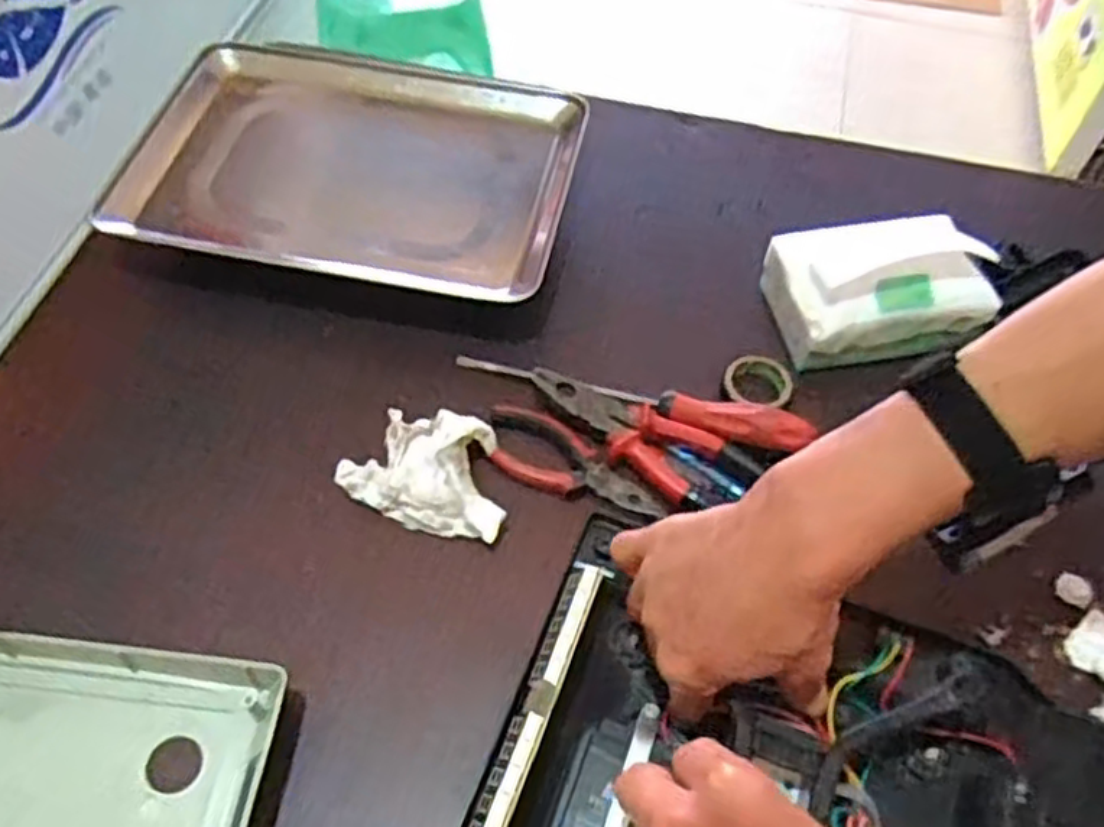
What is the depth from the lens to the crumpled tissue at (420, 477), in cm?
60.0
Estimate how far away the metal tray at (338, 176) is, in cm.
72.5
